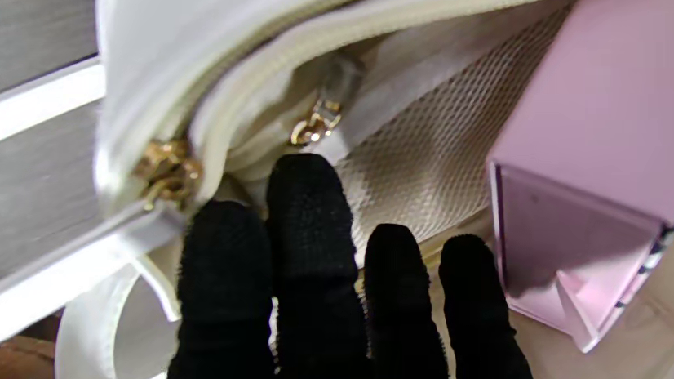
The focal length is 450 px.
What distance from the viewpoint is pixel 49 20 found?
0.126m

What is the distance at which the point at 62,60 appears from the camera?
13.4cm

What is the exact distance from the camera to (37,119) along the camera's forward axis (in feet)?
0.467

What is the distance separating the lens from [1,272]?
0.175 metres

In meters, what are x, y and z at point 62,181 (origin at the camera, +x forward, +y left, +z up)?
(0.160, 0.087, 0.002)

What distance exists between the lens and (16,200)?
157 mm

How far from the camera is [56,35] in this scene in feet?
0.423

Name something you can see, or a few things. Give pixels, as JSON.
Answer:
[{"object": "pink box", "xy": [615, 150]}]

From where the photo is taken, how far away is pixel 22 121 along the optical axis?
141 mm

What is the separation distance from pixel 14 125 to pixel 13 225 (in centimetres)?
4.1

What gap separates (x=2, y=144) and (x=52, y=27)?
40mm

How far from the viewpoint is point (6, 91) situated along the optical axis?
0.438ft

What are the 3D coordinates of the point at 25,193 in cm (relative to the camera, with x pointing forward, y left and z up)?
(15.7, 9.6, -0.2)
